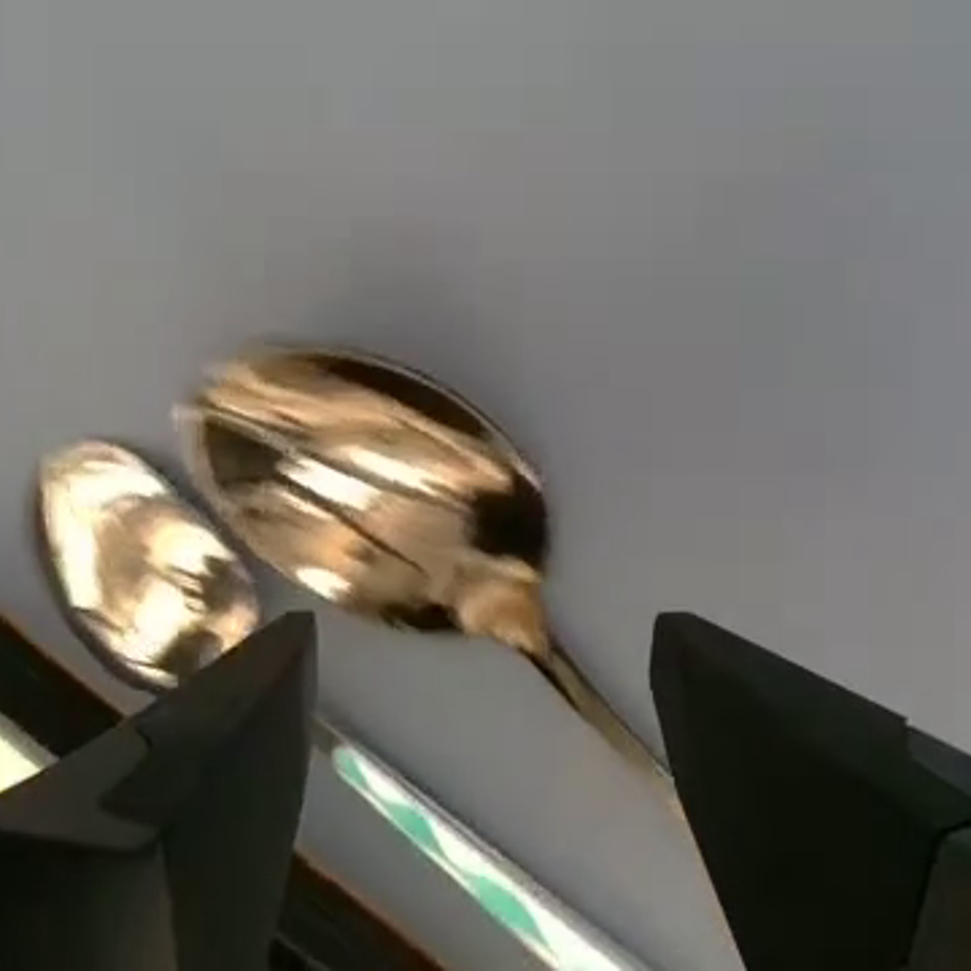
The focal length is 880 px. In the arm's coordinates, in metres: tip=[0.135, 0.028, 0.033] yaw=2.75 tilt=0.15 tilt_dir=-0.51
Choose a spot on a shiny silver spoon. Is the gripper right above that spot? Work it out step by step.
Shiny silver spoon: pixel (368, 481)
Going straight down, the gripper lands at: (496, 553)
Error right in the picture ~ -0.019 m
Error up in the picture ~ 0.013 m
Picture right, in the arm's axes = (cos(yaw), sin(yaw)) = (cos(2.75), sin(2.75)) = (-0.924, 0.382)
Picture up, in the arm's axes = (-sin(yaw), cos(yaw)) = (-0.382, -0.924)
Move = error right * picture right + error up * picture up = -0.019 * (-0.924, 0.382) + 0.013 * (-0.382, -0.924) = (0.013, -0.019) m
New position = tip + move = (0.135, 0.028) + (0.013, -0.019) = (0.148, 0.009) m
Distance to move = sqrt(0.013**2 + (-0.019)**2) = 0.023 m
Lined up (within 0.02 m)? 0.023 >= 0.02, so no
